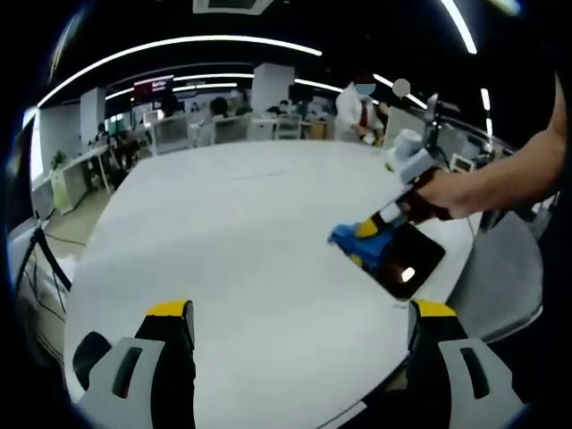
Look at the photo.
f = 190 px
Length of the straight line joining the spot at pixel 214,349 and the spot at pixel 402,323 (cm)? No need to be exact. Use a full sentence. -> From the spot at pixel 214,349 to the spot at pixel 402,323 it is 24 centimeters.
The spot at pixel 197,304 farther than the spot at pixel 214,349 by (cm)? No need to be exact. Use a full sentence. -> The distance from the camera to the spot at pixel 197,304 exceeds that to the spot at pixel 214,349 by 5 centimeters.
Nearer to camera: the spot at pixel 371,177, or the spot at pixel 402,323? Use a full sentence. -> Of the two, the spot at pixel 371,177 and the spot at pixel 402,323, the one nearest the camera is the spot at pixel 402,323.
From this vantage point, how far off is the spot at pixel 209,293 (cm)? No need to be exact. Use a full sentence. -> The estimated depth of the spot at pixel 209,293 from the camera is 22 centimeters.
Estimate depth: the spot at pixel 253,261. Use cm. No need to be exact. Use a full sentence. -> The camera depth at the spot at pixel 253,261 is 29 centimeters.
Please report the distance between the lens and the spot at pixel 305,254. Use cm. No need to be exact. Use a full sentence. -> The distance from the camera to the spot at pixel 305,254 is 31 centimeters.
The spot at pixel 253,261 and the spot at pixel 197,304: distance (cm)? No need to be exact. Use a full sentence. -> The vector from the spot at pixel 253,261 to the spot at pixel 197,304 has a length of 11 centimeters.
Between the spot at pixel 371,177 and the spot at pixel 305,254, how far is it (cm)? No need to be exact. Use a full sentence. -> From the spot at pixel 305,254 to the spot at pixel 371,177 it is 54 centimeters.
